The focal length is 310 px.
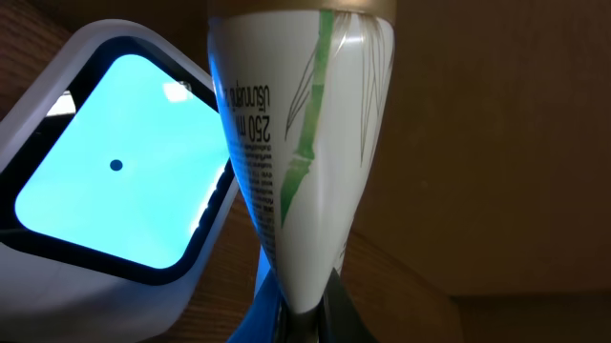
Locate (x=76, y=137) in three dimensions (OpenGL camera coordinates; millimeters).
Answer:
(-78, 11, -106)

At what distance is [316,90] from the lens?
0.217ft

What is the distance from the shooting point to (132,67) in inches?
4.68

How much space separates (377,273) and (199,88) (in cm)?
35.0

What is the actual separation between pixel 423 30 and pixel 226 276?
0.209 meters

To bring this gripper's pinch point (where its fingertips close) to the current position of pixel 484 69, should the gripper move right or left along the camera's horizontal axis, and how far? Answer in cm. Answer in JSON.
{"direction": "right", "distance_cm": 12.2}

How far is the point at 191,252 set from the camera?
0.134 meters

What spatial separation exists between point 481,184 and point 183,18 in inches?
11.90

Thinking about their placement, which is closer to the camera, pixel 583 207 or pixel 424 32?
pixel 424 32

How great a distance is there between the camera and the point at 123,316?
0.115 meters

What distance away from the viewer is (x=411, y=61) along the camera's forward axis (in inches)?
8.06

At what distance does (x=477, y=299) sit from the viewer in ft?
2.176

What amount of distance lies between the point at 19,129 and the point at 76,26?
12.9cm

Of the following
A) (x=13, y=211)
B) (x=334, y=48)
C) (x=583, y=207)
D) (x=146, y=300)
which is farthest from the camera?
(x=583, y=207)

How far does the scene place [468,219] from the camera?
375 mm

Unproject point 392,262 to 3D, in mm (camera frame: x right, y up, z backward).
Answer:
(133, -137, -457)

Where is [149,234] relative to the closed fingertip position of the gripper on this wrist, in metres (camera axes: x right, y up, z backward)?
(-0.060, 0.009, -0.027)

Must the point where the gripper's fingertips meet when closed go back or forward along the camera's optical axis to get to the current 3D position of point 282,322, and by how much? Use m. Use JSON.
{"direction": "back", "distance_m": 0.021}

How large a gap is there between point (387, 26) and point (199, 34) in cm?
15.8

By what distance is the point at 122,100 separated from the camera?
0.383 feet

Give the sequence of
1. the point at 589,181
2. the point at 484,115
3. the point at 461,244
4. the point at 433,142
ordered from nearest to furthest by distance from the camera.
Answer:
1. the point at 484,115
2. the point at 433,142
3. the point at 589,181
4. the point at 461,244

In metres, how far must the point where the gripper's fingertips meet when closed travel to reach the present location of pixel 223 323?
0.144

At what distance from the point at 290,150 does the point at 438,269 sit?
0.540 metres

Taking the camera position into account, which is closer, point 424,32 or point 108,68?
point 108,68

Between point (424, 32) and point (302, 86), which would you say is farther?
point (424, 32)

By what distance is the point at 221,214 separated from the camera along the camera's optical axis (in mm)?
146

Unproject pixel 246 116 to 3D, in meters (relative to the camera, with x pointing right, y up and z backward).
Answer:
(-0.013, 0.012, -0.071)
